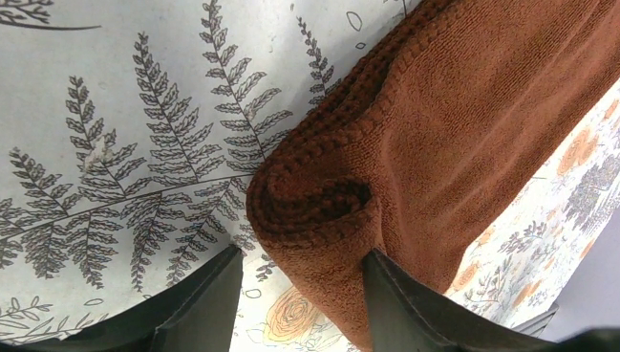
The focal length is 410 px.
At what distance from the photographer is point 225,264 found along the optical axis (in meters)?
0.123

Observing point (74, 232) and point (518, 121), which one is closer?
point (74, 232)

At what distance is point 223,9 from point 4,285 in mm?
90

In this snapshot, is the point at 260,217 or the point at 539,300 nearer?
the point at 260,217

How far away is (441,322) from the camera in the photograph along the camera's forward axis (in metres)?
0.079

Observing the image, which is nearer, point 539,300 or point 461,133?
point 461,133

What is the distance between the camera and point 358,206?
0.139 m

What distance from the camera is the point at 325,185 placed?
13.8 centimetres

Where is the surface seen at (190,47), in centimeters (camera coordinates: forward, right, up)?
(10.6, -3.0, 3.2)

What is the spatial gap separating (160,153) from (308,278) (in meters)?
0.064

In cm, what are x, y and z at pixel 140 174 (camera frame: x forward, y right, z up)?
(11.2, -4.6, 0.0)

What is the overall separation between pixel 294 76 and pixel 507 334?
9.3cm

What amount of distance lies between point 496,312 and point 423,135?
0.373 meters

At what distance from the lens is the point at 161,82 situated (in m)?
0.105

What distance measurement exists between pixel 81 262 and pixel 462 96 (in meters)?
0.149

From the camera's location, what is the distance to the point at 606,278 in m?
0.669

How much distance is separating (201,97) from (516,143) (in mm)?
176

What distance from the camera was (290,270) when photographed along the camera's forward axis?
0.451ft

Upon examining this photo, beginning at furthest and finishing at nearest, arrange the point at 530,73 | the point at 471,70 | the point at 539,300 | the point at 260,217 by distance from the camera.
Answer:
the point at 539,300
the point at 530,73
the point at 471,70
the point at 260,217

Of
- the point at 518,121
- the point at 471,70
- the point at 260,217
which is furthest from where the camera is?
the point at 518,121

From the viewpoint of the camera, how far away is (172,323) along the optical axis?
0.077m

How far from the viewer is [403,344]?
85mm

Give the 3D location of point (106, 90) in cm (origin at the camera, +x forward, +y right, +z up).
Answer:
(9.8, -4.8, 2.0)
